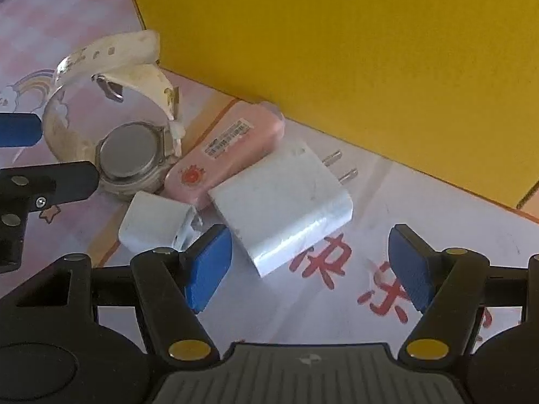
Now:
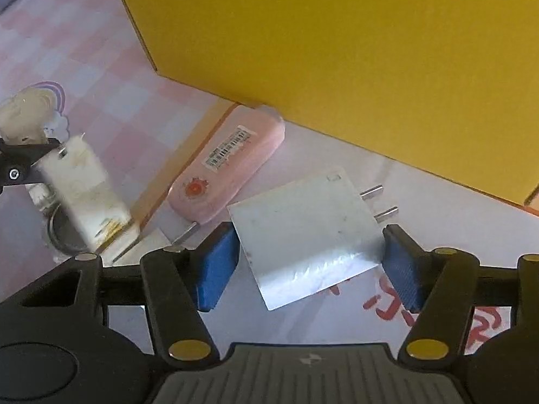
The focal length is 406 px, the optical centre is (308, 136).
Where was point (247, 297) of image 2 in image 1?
[241, 289]
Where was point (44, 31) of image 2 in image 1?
[46, 19]
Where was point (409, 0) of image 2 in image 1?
[415, 2]
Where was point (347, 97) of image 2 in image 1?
[348, 95]
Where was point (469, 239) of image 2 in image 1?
[461, 239]
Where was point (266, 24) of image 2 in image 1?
[272, 21]
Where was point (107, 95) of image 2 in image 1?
hidden
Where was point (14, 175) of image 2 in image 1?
moved
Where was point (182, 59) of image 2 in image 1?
[185, 53]
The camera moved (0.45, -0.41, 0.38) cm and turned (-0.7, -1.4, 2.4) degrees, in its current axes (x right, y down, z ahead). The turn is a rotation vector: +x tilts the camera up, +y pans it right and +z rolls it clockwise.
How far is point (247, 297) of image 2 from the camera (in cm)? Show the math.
In image 1: (241, 289)
Lens distortion: too large to triangulate
Depth by eye ≈ 17.2 cm
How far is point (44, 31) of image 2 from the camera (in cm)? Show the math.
In image 1: (46, 19)
Lens distortion: too large to triangulate
Depth by eye ≈ 31.2 cm
